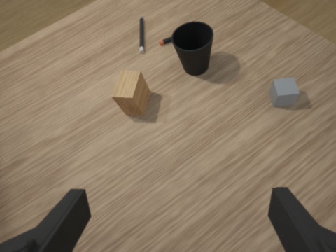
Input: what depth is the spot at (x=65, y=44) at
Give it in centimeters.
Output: 60.3 cm.
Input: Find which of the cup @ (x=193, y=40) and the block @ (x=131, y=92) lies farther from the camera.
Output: Probably the cup.
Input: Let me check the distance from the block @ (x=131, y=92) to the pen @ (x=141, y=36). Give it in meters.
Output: Roughly 0.227 m in a straight line.
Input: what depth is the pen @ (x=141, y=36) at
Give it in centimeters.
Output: 54.1 cm.
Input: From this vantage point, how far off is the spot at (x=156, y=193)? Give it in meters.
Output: About 0.364 m.
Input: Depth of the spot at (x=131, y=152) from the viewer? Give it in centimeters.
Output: The spot at (x=131, y=152) sits about 41.0 cm away.
